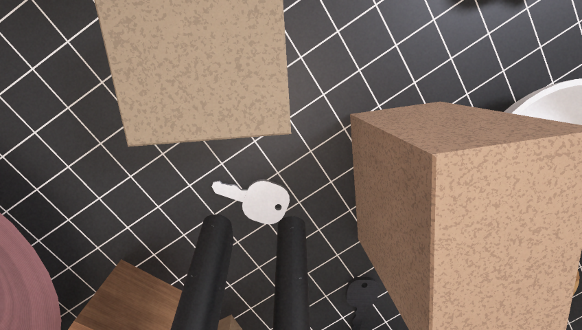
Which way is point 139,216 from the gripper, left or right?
Left
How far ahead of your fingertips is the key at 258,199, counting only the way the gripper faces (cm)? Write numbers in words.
Five centimetres
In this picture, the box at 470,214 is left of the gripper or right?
Right
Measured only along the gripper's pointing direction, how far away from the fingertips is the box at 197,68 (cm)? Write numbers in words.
Four centimetres
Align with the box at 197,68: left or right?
Left
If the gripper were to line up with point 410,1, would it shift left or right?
Right
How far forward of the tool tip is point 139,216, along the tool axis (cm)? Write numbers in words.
Five centimetres
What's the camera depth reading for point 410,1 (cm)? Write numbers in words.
Fifteen centimetres
